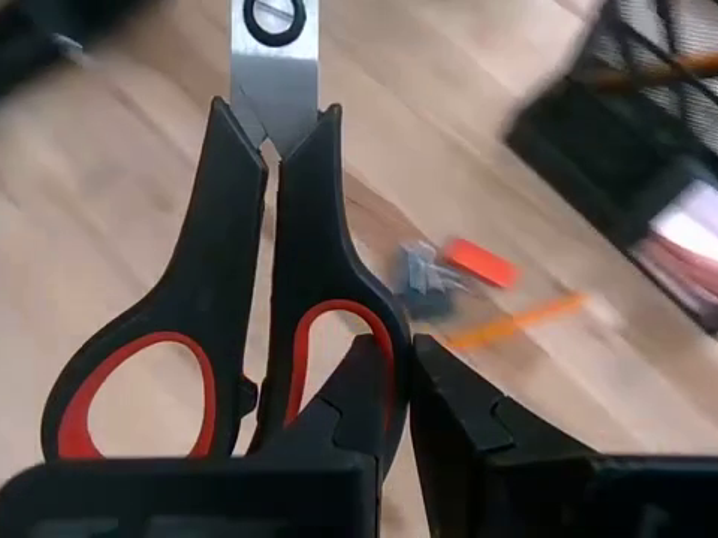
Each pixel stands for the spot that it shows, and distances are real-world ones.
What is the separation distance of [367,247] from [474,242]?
7.9 centimetres

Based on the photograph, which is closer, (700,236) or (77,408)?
(77,408)

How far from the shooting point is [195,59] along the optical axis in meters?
0.418

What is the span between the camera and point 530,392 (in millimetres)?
328

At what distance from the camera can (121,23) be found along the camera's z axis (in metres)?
0.431

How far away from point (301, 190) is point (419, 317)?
248 mm

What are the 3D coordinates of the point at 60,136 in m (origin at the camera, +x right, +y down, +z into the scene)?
(-0.250, -0.111, 0.406)

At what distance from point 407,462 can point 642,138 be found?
27.7 centimetres

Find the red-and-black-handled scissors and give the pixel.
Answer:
(259,256)

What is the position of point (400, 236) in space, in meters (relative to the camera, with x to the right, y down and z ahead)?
(0.031, -0.024, 0.364)

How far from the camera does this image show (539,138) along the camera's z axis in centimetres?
36.8

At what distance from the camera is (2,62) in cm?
40.3

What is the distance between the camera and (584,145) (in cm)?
36.7

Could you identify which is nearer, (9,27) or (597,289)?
(597,289)

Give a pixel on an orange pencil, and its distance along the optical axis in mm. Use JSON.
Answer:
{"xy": [524, 317], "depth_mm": 342}

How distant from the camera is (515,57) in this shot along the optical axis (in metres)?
0.399

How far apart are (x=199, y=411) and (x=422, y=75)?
311 millimetres

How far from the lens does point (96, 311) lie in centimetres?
36.4

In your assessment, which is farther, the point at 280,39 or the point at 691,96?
the point at 691,96
